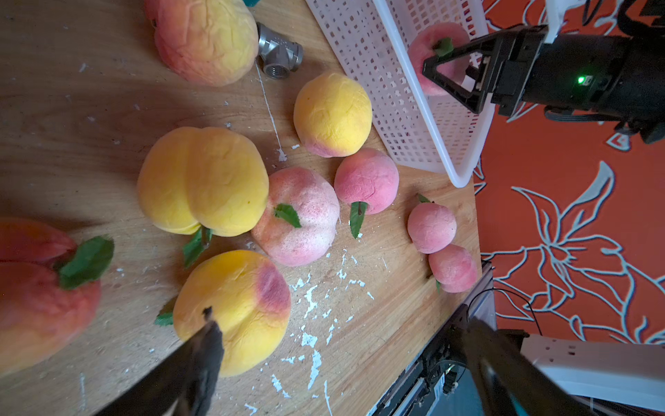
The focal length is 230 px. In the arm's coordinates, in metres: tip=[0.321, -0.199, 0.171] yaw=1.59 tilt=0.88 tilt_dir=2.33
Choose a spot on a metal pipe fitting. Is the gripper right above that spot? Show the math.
Metal pipe fitting: pixel (280, 52)
Going straight down, the gripper lands at: (254, 288)
Error right in the picture ≈ 0.037 m
Error up in the picture ≈ 0.194 m
Picture right, in the arm's axes = (cos(yaw), sin(yaw)) = (cos(1.59), sin(1.59)) = (-0.019, 1.000)
Picture up, in the arm's axes = (-sin(yaw), cos(yaw)) = (-1.000, -0.019)
Move = error right × picture right + error up × picture up = 0.037 × (-0.019, 1.000) + 0.194 × (-1.000, -0.019) = (-0.195, 0.033) m
Target = tip + move = (0.321, -0.199) + (-0.195, 0.033) = (0.126, -0.166) m
Distance to move = √((-0.195)² + 0.033²) = 0.198 m
Lined up (within 0.02 m)? 0.198 ≥ 0.02, so no
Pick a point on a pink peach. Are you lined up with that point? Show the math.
Pink peach: pixel (368, 175)
Going straight down, the gripper lands at: (254, 288)
Error right in the picture ≈ 0.125 m
Error up in the picture ≈ 0.089 m
Picture right, in the arm's axes = (cos(yaw), sin(yaw)) = (cos(1.59), sin(1.59)) = (-0.019, 1.000)
Picture up, in the arm's axes = (-sin(yaw), cos(yaw)) = (-1.000, -0.019)
Move = error right × picture right + error up × picture up = 0.125 × (-0.019, 1.000) + 0.089 × (-1.000, -0.019) = (-0.091, 0.123) m
Target = tip + move = (0.321, -0.199) + (-0.091, 0.123) = (0.230, -0.076) m
Distance to move = √((-0.091)² + 0.123²) = 0.153 m
Lined up (within 0.02 m)? 0.153 ≥ 0.02, so no
